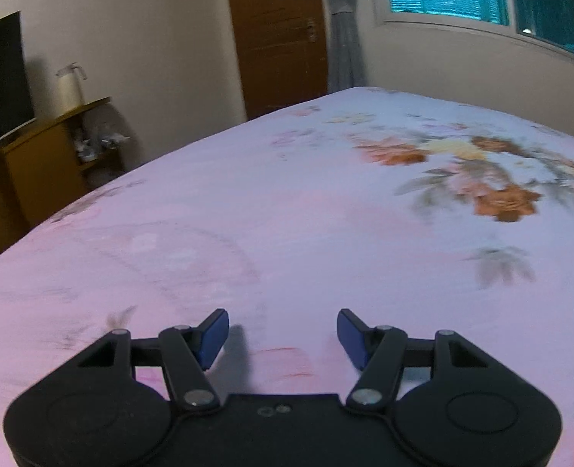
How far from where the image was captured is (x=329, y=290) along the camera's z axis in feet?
0.550

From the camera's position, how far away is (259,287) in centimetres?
17.6

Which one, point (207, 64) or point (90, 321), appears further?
point (207, 64)

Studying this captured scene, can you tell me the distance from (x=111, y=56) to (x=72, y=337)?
1804 mm

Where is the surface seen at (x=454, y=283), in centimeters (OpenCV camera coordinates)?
(10.8, 3.0, 15.8)

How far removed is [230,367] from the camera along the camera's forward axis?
131 mm

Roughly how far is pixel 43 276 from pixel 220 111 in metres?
2.168

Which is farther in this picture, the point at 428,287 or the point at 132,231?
the point at 132,231

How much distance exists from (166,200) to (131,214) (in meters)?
0.044

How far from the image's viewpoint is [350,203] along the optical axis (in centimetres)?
25.0

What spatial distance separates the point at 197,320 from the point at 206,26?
2.319 m

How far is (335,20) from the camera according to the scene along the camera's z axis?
1315 millimetres

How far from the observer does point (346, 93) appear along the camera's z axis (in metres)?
0.842

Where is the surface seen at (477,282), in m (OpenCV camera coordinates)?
(0.126, 0.030, 0.155)

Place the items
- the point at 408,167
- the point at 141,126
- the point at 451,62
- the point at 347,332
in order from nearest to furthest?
the point at 347,332 < the point at 408,167 < the point at 451,62 < the point at 141,126

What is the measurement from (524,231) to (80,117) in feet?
5.633

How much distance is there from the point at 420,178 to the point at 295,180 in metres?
0.137

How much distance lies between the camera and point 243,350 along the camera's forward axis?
139mm

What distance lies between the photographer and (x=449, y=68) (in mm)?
1218

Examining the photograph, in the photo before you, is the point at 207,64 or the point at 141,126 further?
the point at 207,64

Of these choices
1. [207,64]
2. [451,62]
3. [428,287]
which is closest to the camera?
[428,287]

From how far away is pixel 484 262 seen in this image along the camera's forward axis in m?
0.169

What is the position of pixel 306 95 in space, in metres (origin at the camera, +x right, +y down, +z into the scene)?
(0.134, -0.950, 1.804)
